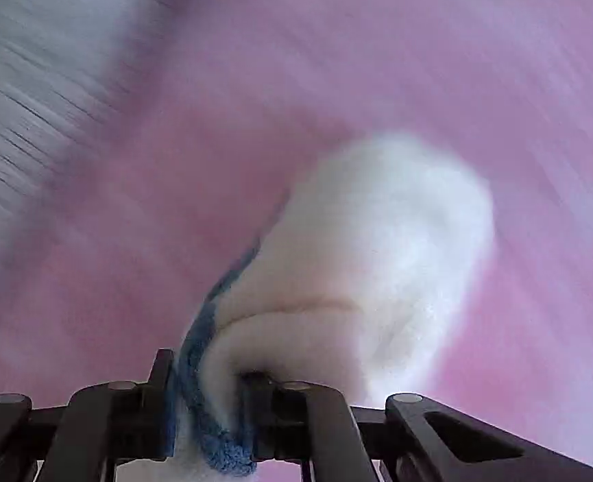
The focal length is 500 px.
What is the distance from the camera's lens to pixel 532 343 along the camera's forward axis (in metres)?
0.19

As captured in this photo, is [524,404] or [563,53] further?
[563,53]

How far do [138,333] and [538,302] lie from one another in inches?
9.30

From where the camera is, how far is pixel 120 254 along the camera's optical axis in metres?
0.36

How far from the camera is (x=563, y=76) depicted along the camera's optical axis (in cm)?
22.4

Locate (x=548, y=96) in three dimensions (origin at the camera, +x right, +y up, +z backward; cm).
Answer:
(12.7, 6.9, -22.6)

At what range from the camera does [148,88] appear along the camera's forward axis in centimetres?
43.6

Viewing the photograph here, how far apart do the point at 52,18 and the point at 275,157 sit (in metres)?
0.28

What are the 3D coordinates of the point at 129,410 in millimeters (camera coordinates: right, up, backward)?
(-31, -32, -90)

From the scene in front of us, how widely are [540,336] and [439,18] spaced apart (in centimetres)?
19.6

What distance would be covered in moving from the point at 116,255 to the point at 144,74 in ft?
0.63

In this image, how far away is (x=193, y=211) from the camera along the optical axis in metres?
0.33

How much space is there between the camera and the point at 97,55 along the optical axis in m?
0.45

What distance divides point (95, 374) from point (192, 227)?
11.9 cm

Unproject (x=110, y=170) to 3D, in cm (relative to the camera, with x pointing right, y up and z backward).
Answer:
(-15.6, 6.0, -41.4)

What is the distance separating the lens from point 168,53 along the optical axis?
0.44m

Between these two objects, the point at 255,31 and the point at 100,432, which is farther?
the point at 255,31

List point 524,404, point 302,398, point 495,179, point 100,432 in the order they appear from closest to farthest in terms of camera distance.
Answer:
1. point 100,432
2. point 302,398
3. point 524,404
4. point 495,179

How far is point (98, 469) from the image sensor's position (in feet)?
0.21

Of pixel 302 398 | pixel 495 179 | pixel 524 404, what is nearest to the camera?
pixel 302 398

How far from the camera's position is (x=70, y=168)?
1.492 feet

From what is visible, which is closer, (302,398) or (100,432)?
(100,432)

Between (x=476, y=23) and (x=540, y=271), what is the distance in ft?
0.50
